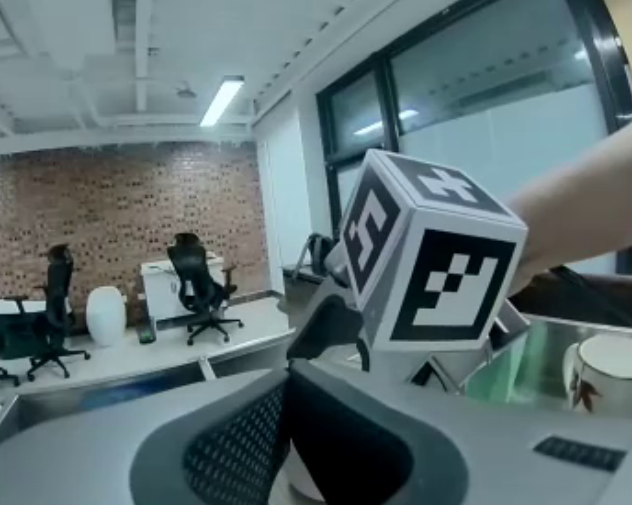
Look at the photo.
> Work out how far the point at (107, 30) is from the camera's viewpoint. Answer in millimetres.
1175 mm
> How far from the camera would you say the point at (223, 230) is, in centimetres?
376.0 cm
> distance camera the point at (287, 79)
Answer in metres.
2.793 m
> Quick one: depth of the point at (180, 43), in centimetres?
187.5 cm
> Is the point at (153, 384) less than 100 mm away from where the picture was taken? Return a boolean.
False
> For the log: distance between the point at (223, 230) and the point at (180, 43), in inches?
96.1 in
